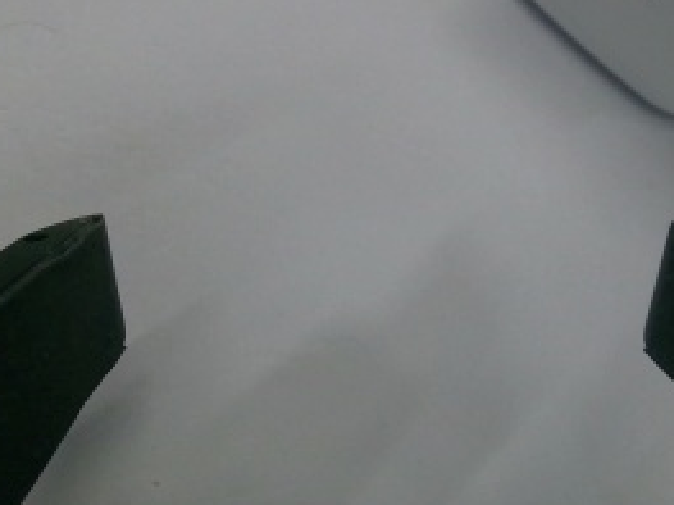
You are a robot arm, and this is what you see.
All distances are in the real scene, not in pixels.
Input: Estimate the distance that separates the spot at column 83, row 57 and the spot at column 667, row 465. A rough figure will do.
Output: Around 17 cm.
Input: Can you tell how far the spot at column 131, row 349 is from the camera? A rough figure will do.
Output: Approximately 11 cm.
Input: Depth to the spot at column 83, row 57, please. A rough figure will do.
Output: Maybe 14 cm.
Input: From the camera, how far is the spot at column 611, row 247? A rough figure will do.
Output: It's 16 cm away.
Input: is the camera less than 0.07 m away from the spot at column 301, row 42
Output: no
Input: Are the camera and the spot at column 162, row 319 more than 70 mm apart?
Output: yes
